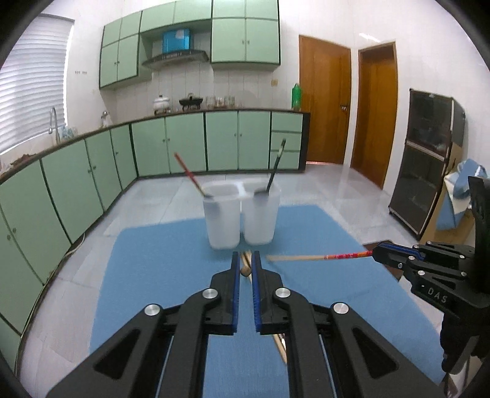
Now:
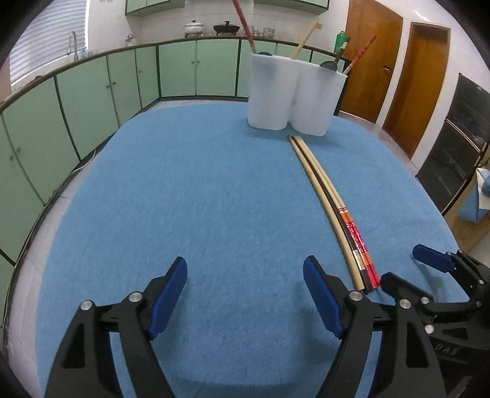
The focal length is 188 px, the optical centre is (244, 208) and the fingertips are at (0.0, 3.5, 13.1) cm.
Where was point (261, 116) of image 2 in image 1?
[218, 239]
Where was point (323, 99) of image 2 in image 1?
[264, 216]
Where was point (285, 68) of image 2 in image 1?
[227, 205]
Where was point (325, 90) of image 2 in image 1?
[263, 211]
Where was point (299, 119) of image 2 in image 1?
[249, 234]
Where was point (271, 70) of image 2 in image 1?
[217, 208]
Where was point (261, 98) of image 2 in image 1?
[214, 227]
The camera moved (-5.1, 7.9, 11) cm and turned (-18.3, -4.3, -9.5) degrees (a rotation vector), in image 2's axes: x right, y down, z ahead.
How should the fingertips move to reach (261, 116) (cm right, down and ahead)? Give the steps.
Same point in image 1: (218, 239)
Lens distortion: too large to triangulate
Depth by eye ≈ 26.4 cm
Right of the camera ≈ 2.6 cm
Down from the camera ≈ -14.1 cm
From the fingertips = (right, down, depth) − fingertips = (2.6, -14.1, 26.4) − (0.0, 3.5, 13.1) = (2.6, -17.6, 13.3) cm
Between the fingers? no
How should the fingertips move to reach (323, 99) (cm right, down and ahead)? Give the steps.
Same point in image 1: (264, 216)
Lens distortion: too large to triangulate
Depth by eye ≈ 23.4 cm
Right of the camera ≈ 12.1 cm
Down from the camera ≈ -16.6 cm
From the fingertips = (right, down, depth) − fingertips = (12.1, -16.6, 23.4) − (0.0, 3.5, 13.1) = (12.1, -20.1, 10.3) cm
Between the fingers? no
